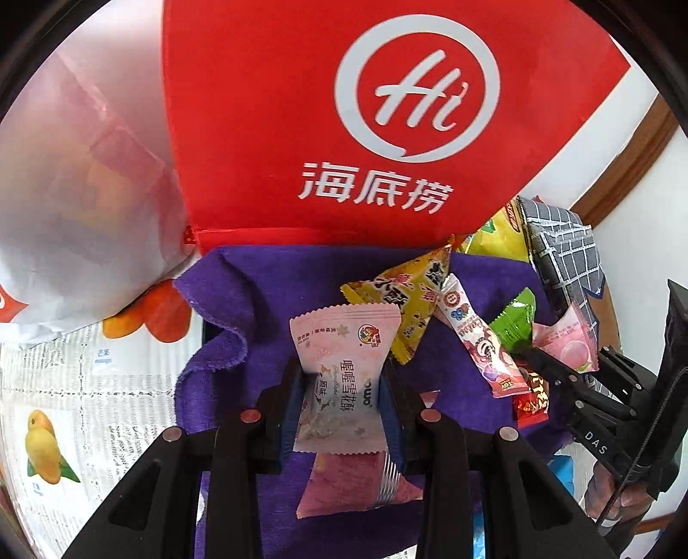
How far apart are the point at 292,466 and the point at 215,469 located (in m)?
0.109

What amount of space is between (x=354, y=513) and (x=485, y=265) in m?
0.240

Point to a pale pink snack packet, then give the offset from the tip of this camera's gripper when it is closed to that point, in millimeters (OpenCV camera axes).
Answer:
(344, 366), offset (3, -7, -24)

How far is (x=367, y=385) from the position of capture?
10.5cm

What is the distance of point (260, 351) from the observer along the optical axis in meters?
0.168

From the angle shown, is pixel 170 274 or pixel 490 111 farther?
pixel 170 274

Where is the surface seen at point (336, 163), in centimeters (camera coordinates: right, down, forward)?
(-0.1, -7.0, 12.4)

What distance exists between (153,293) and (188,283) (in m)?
0.060

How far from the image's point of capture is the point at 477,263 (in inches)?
8.91

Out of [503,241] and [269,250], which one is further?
[503,241]

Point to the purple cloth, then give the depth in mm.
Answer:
[258, 301], 179 mm

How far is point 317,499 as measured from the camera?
116 millimetres

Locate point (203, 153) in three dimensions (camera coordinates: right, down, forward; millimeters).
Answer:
(-63, -68, 98)

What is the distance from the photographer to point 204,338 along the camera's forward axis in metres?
0.134

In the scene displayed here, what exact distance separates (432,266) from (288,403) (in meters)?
0.131

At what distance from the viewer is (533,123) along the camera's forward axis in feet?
0.314

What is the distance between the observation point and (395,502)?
0.113 m

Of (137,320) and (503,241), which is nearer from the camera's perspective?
(137,320)

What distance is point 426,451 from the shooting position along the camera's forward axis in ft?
0.203
